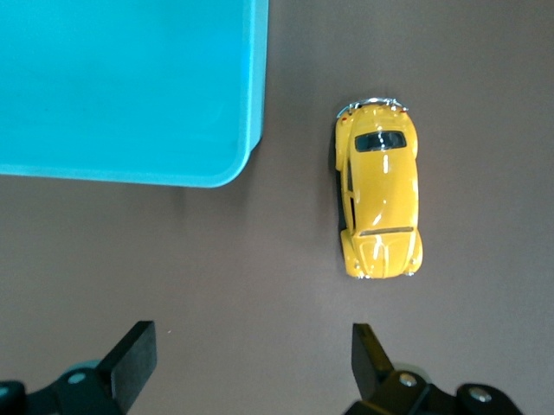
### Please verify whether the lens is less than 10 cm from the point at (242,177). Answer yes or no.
no

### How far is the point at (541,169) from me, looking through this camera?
20.5 cm

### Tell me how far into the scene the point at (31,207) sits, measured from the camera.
23.4 cm

